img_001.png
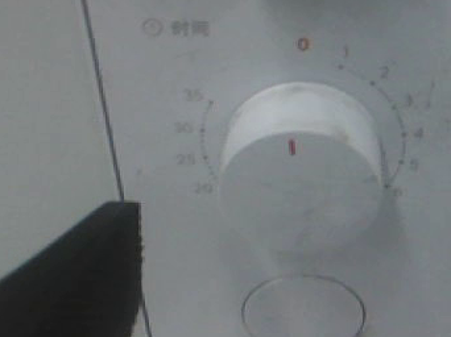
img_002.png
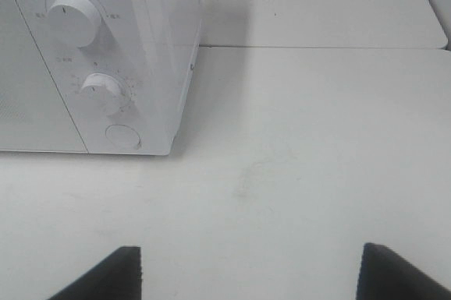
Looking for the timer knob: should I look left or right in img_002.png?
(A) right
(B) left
B

